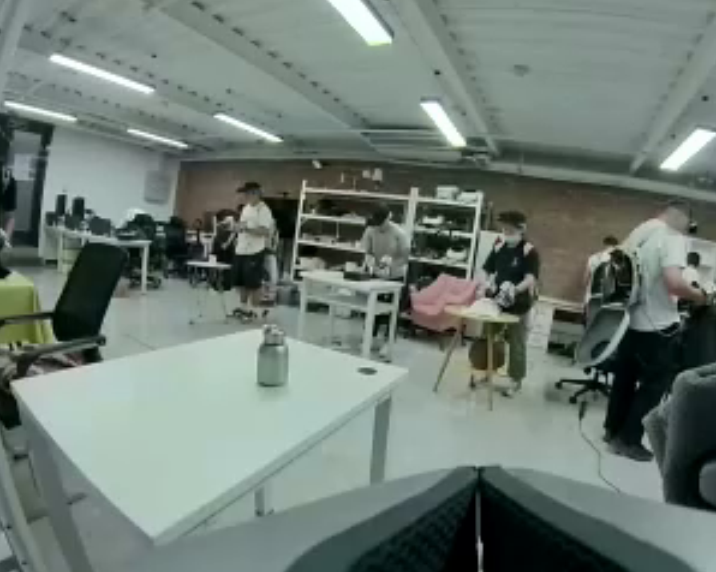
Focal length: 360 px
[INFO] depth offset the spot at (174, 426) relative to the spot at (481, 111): -3.0 metres.
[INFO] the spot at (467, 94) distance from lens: 3.2 metres.
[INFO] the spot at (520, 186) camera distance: 4.5 metres.
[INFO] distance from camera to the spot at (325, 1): 2.5 metres.
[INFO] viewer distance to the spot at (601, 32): 1.9 metres.
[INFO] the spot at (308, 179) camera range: 5.6 metres.
